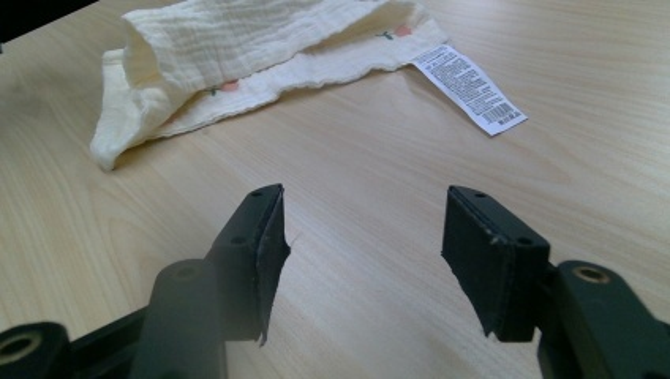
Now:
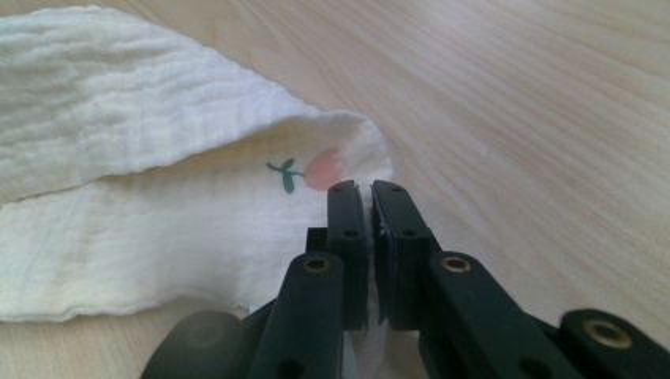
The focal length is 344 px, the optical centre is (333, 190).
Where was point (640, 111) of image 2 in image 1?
[504, 50]
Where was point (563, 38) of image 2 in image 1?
[464, 27]
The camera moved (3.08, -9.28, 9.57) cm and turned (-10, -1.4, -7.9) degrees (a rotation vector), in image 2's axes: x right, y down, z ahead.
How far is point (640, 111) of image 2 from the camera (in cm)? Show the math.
Same point in image 1: (504, 50)
Lens distortion: small
Corrected for the turn = (504, 50) rotated by (10, 1.4, 7.9) degrees = (554, 1)
Disparity in y = 1 − 111 = -110 px
Pixels from centre = 1 − 190 = -189 px
Depth = (focal length × move down − pixels from centre × move ahead) / disparity = (344 × (-9.28) − (-189) × 9.57) / (-110) = (-3192.32 − (-1808.73)) / (-110) = -1383.59 / (-110) = 12.6 cm
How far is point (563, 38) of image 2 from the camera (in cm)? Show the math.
Same point in image 1: (464, 27)
Lens distortion: small
Corrected for the turn = (464, 27) rotated by (10, 1.4, 7.9) degrees = (516, -33)
Disparity in y = -33 − 38 = -71 px
Pixels from centre = -33 − 190 = -223 px
Depth = (focal length × move down − pixels from centre × move ahead) / disparity = (344 × (-9.28) − (-223) × 9.57) / (-71) = (-3192.32 − (-2134.11)) / (-71) = -1058.21 / (-71) = 14.9 cm
